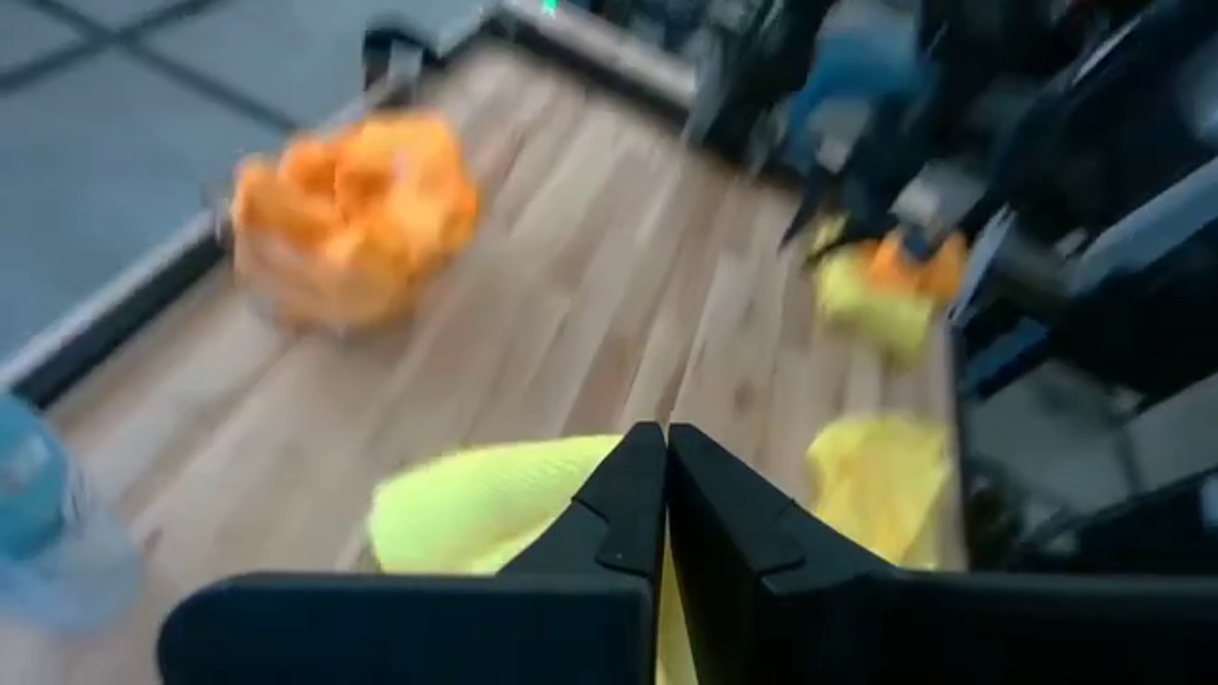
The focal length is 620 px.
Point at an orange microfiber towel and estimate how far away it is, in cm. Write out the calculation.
Pixel: (356, 210)
Opposite edges: (234, 259), (474, 191)
Size in pixels = √((474 - 234)² + (259 - 191)²) = 249 px
Actual size ≈ 18.9 cm
Depth = focal length × actual size / size in pixels = 620 × 18.9 / 249 = 47.1 cm
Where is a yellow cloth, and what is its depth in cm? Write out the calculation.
Pixel: (878, 455)
Opposite edges: (814, 482), (941, 495)
Size in pixels = √((941 - 814)² + (495 - 482)²) = 128 px
Actual size ≈ 12.3 cm
Depth = focal length × actual size / size in pixels = 620 × 12.3 / 128 = 59.6 cm
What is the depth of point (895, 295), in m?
0.725
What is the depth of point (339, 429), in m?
0.467
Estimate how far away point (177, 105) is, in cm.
176.9
